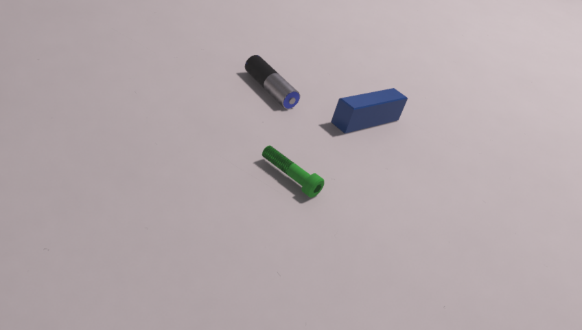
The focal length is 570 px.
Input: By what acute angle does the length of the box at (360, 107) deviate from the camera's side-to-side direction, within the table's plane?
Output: 40 deg
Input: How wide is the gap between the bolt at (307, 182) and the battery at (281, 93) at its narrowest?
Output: 59mm
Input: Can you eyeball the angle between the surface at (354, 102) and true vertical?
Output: 90 deg
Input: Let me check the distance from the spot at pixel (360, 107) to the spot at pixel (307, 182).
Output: 88mm
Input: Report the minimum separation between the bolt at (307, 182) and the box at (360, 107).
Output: 67mm
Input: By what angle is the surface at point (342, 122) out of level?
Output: 90 deg
